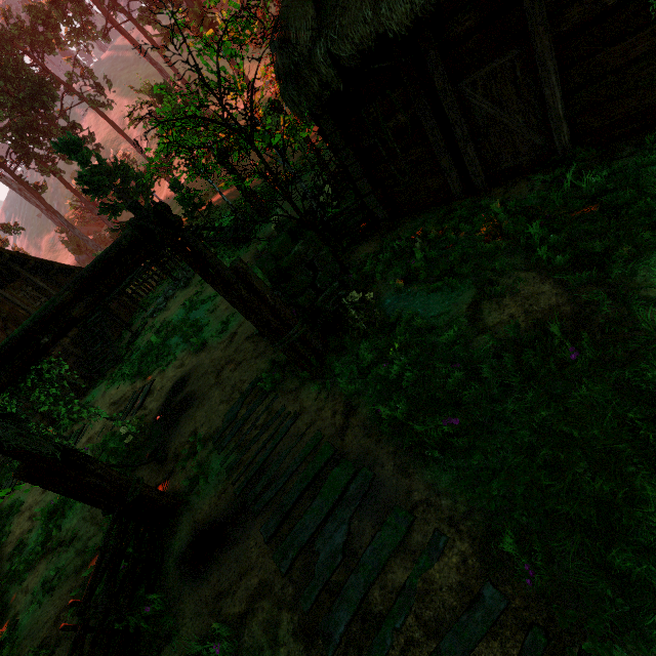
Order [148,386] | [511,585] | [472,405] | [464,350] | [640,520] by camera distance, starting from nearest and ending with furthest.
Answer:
1. [640,520]
2. [511,585]
3. [472,405]
4. [464,350]
5. [148,386]

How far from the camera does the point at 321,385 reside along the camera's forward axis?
5582mm

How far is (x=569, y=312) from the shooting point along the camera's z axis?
378 cm

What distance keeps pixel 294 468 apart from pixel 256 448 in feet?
3.63

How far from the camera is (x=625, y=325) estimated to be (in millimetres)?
3332

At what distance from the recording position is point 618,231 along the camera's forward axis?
158 inches

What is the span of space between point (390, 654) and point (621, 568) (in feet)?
6.39

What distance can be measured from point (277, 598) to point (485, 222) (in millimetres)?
6272

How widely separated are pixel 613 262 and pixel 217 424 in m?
6.93

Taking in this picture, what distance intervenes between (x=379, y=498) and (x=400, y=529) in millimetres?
417

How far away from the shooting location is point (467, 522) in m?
3.08

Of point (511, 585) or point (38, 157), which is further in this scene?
point (38, 157)

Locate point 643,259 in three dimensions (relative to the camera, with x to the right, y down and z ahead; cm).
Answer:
(343, -74, 357)

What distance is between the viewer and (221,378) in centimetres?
805

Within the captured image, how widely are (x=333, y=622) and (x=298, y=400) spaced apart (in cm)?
308

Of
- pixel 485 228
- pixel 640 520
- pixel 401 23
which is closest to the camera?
pixel 640 520

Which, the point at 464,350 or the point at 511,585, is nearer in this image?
the point at 511,585

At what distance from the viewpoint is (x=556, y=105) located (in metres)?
5.22

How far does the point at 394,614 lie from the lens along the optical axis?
296cm

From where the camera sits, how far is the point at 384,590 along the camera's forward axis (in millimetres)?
3125

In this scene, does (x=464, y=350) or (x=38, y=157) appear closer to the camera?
(x=464, y=350)

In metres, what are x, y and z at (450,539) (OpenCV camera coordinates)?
(1.15, 1.99, 3.08)

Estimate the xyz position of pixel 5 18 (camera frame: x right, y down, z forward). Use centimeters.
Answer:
(-3216, -3083, 3272)
